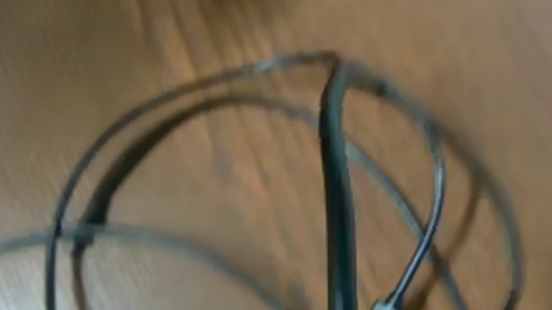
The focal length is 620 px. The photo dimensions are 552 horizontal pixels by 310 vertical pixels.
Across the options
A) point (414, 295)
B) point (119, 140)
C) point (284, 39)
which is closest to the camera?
point (414, 295)

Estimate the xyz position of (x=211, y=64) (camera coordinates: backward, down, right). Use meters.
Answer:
(-0.366, -0.052, -0.036)

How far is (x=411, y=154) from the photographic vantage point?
0.35 metres

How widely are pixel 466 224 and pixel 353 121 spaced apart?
0.09 metres

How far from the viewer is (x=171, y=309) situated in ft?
1.03

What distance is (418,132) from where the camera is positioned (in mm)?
354

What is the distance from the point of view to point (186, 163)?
344 mm

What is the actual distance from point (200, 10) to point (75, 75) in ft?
0.27

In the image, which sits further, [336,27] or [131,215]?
[336,27]

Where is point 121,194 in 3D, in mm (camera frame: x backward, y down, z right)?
(-336, 21, -80)

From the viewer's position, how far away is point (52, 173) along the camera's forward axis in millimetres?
340

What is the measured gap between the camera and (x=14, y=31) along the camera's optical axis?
37.0 centimetres

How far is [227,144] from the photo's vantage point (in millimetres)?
348

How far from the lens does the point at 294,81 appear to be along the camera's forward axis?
1.194 feet

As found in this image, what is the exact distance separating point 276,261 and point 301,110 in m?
0.09

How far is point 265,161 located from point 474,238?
122 mm

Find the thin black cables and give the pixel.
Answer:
[336,196]

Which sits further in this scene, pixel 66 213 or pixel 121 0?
pixel 121 0
